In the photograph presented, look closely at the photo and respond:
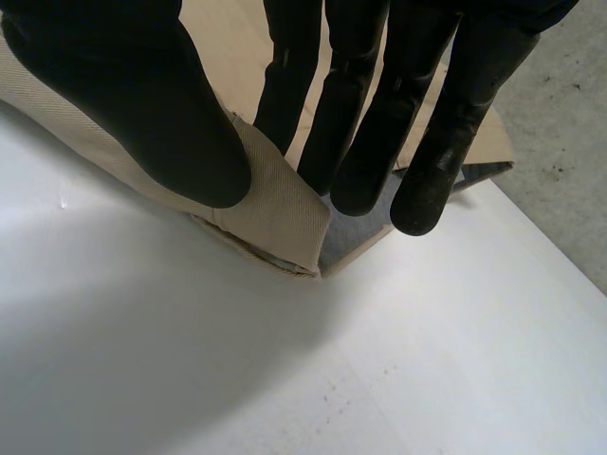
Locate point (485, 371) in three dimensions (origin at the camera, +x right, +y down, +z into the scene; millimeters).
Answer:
(105, 84, 211)

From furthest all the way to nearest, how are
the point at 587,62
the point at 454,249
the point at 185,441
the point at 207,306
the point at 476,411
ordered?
the point at 587,62, the point at 454,249, the point at 476,411, the point at 207,306, the point at 185,441

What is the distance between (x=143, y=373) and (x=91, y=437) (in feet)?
0.065

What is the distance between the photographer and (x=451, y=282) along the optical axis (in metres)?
0.256

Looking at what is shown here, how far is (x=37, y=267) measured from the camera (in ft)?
0.370

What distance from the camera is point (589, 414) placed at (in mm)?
252

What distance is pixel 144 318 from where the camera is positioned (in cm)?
11.9

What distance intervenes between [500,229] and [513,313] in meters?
0.166

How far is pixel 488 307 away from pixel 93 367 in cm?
25.3

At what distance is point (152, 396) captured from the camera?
107 millimetres

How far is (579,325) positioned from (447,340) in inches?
9.79

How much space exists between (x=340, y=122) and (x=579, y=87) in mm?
563

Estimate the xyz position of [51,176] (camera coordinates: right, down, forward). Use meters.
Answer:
(-0.089, -0.017, 0.132)

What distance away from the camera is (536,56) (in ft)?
1.801

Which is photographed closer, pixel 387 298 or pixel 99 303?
pixel 99 303

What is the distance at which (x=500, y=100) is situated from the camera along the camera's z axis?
0.585 meters

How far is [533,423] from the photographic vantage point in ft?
0.676

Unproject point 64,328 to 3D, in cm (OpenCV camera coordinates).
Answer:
(-6.7, 3.0, 10.6)

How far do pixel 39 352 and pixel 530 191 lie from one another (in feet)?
2.116

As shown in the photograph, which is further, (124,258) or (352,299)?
(352,299)

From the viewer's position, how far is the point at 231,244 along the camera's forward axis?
0.157 metres

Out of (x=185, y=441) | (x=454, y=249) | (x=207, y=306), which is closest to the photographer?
(x=185, y=441)

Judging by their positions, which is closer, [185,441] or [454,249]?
[185,441]
